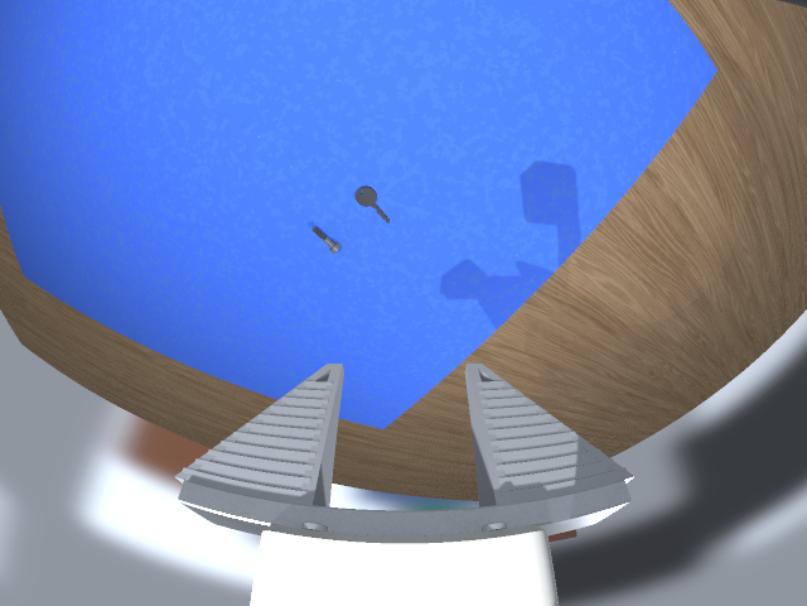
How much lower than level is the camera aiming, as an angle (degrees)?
about 46°
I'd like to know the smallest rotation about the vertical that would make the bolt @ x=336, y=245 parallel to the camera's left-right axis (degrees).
about 51°
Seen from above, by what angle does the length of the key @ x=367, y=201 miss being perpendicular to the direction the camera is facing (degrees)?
about 45°
